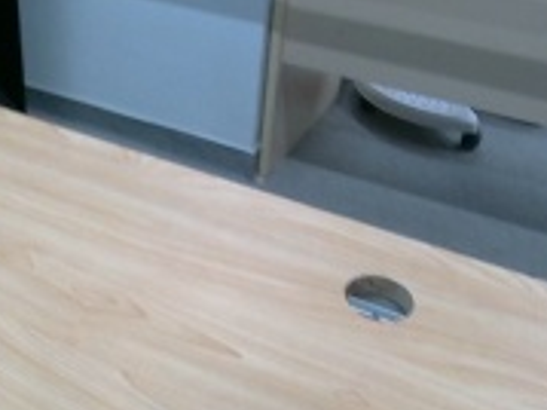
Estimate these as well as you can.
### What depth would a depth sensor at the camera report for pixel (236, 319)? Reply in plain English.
Around 0.46m.

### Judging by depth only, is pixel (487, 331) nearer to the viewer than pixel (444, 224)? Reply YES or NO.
YES

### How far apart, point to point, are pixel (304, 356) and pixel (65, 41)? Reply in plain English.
Estimated: 1.54m.

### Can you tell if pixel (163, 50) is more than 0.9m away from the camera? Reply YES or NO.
YES

